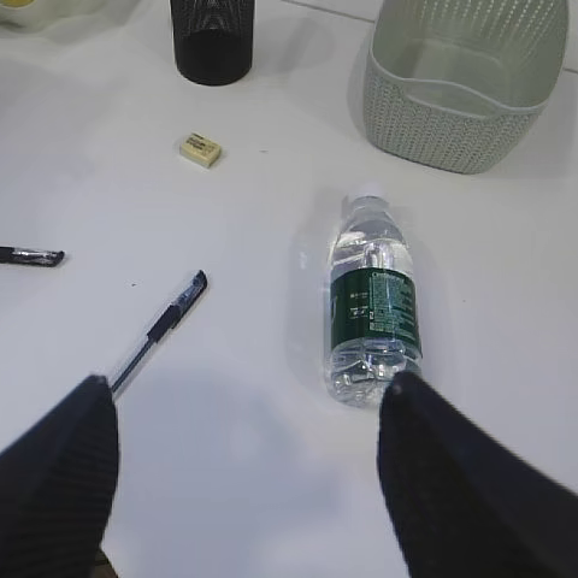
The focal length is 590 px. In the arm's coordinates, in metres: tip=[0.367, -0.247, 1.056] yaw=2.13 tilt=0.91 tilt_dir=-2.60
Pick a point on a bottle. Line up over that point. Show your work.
Bottle: pixel (373, 316)
Where the gripper would land: (228, 518)
Error right in the picture ≈ 0.095 m
Error up in the picture ≈ 0.115 m
Picture right, in the arm's axes = (cos(yaw), sin(yaw)) = (cos(2.13), sin(2.13)) = (-0.531, 0.848)
Picture up, in the arm's axes = (-sin(yaw), cos(yaw)) = (-0.848, -0.531)
Move = error right * picture right + error up * picture up = 0.095 * (-0.531, 0.848) + 0.115 * (-0.848, -0.531) = (-0.148, 0.019) m
New position = tip + move = (0.367, -0.247) + (-0.148, 0.019) = (0.219, -0.228) m
Distance to move = sqrt((-0.148)^2 + 0.019^2) = 0.149 m
Already lined up (within 0.02 m)? 0.149 >= 0.02, so no
